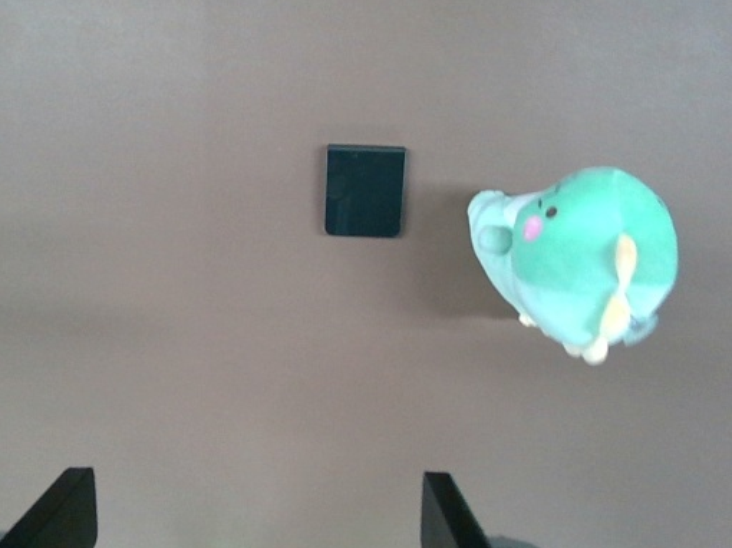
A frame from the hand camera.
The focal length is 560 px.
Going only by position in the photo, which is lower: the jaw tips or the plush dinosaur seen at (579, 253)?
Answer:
The jaw tips
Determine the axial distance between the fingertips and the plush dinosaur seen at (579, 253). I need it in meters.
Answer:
Roughly 0.200 meters
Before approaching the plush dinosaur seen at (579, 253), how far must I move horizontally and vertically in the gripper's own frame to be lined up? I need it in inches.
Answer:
7.6 inches to the right, then 2.2 inches up
